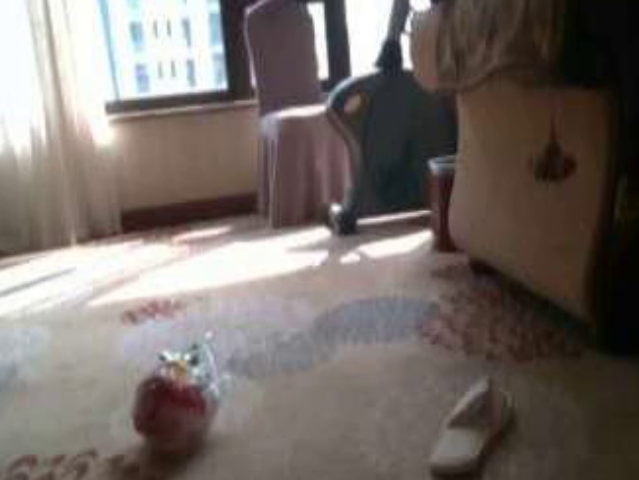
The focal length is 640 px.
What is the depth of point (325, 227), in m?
3.048
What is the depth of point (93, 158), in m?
3.363
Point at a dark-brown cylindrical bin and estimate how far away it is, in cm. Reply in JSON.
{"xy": [443, 164], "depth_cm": 236.9}
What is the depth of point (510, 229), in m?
1.782
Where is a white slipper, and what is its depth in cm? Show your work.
Pixel: (478, 420)
Edge pixels: (449, 417), (491, 446)
Apparent span = √((491 - 449)² + (446 - 417)²) = 51 px
Actual span ≈ 9.1 cm
Depth = focal length · actual span / apparent span = 640 · 9.1 / 51 = 114.2 cm
